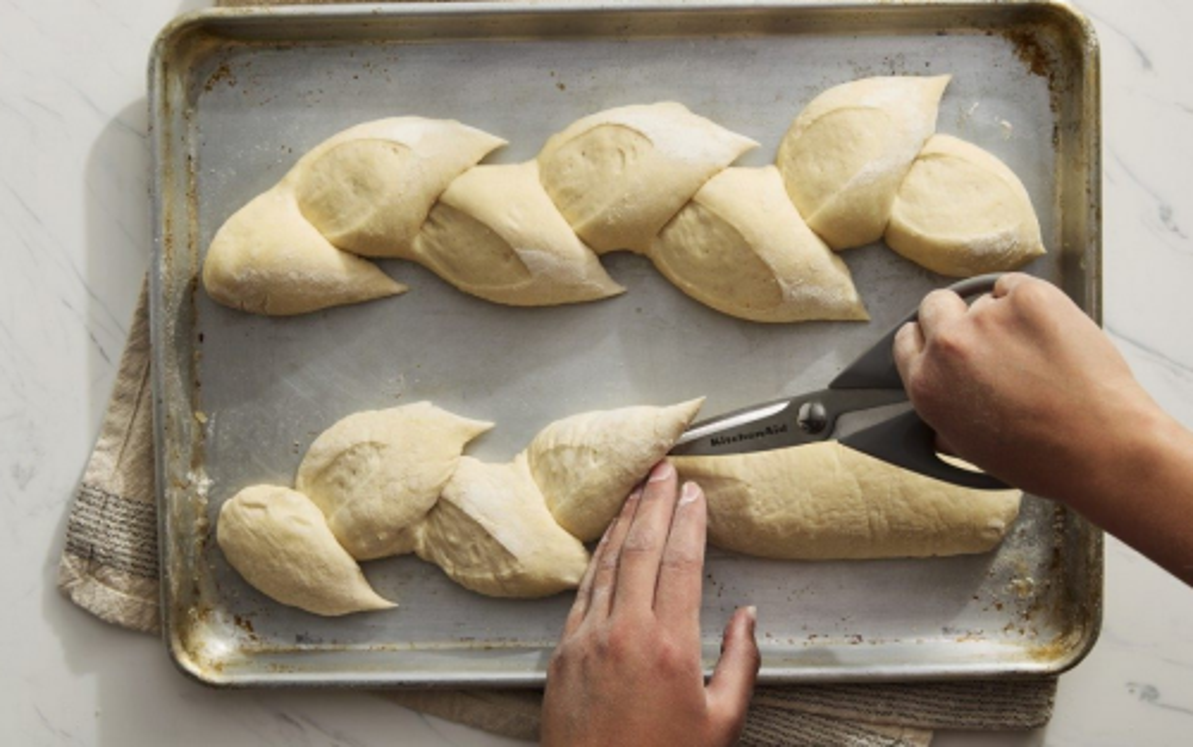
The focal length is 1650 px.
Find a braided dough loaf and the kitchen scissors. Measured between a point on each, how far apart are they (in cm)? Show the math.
Braided dough loaf: at (569, 502), depth ~ 79.0 cm
Kitchen scissors: at (845, 416), depth ~ 77.3 cm
Offset in the image plane ~ 13.7 cm
Depth offset = 79.0 - 77.3 = 1.7 cm
Distance = sqrt(offset in the image plane**2 + depth offset**2) = sqrt(13.7**2 + 1.7**2) = 13.8 cm
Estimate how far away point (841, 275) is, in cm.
79.9
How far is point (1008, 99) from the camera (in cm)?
81.7
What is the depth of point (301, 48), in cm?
82.0
